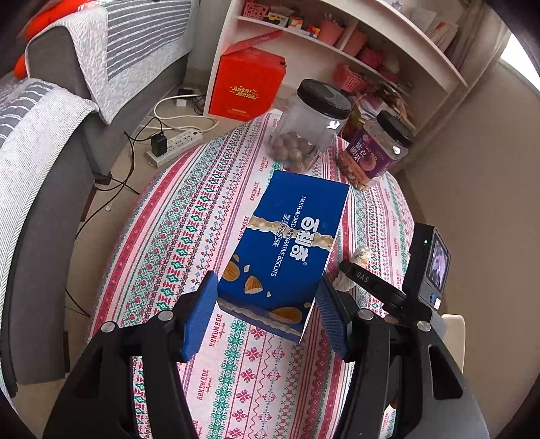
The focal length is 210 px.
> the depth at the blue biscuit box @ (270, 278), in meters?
0.111
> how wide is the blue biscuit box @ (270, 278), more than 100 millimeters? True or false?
false
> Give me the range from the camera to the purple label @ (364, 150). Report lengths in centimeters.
36.6
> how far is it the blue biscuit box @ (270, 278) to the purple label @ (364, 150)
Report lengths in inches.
14.5
